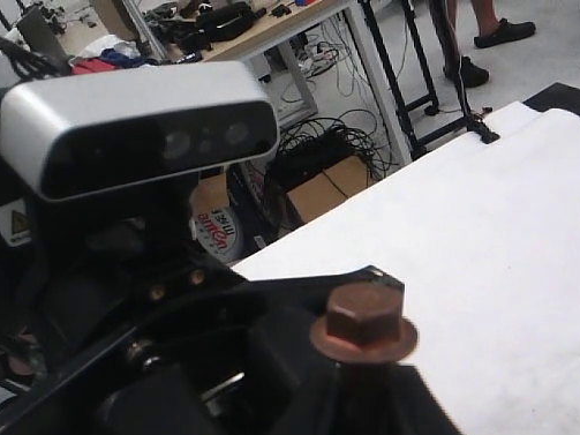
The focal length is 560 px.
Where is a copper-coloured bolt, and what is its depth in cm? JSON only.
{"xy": [362, 328], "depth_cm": 10.0}
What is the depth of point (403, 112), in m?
2.211
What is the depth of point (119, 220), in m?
0.192
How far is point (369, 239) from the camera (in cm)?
70.0
